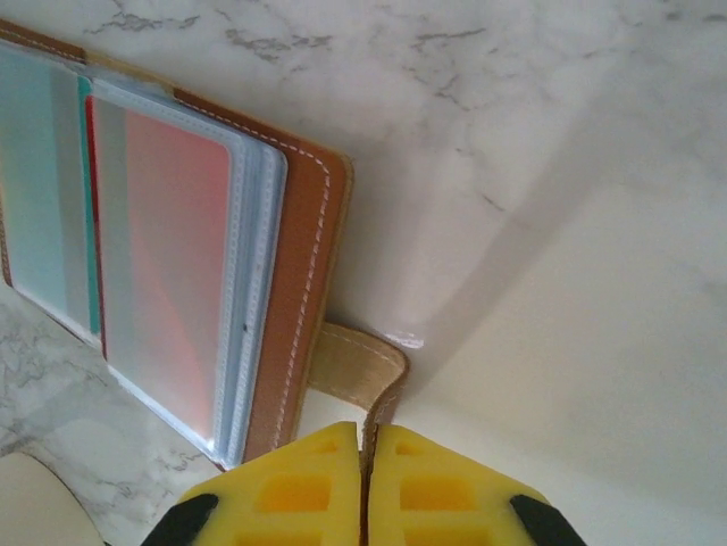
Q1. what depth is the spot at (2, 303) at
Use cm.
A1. Close to 21.1cm.

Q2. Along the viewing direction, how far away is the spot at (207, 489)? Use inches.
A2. Maybe 2.6in.

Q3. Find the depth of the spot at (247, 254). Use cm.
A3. Maybe 9.9cm.

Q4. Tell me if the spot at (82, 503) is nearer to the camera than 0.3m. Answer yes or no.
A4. Yes

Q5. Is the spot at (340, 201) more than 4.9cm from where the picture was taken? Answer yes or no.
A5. Yes

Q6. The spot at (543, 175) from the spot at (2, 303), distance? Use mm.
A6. Looks like 244mm.

